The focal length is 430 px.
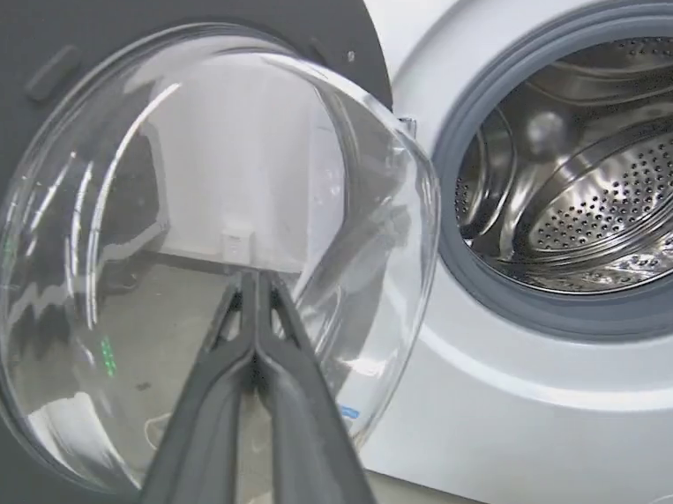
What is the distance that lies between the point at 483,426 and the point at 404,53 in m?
0.457

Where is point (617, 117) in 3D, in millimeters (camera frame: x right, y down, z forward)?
(399, -193, 673)

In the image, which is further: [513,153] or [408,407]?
[513,153]

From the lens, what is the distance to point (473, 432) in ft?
1.914

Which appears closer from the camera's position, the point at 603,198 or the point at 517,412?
the point at 517,412

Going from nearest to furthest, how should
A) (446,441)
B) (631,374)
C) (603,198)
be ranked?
(631,374)
(446,441)
(603,198)

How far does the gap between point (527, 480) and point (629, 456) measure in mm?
124

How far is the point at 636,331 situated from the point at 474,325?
0.523 feet

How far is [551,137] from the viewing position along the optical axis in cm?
71.9

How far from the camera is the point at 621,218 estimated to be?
2.401ft

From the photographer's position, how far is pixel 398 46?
1.376ft

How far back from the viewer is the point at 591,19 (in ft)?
1.298

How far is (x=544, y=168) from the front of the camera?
0.759m

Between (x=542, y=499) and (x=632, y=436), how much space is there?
0.155 metres

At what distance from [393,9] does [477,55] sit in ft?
0.294

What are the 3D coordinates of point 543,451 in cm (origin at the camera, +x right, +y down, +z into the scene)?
(25.5, 25.0, 57.0)

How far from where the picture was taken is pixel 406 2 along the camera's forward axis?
1.329 feet

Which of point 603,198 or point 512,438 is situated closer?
point 512,438

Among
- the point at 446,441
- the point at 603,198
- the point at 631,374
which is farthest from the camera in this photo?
the point at 603,198

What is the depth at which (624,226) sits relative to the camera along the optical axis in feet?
2.363

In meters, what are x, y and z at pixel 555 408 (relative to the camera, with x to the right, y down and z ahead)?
(0.253, 0.184, 0.539)

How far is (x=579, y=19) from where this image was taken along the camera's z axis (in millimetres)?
398

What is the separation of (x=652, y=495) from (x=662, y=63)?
21.46 inches
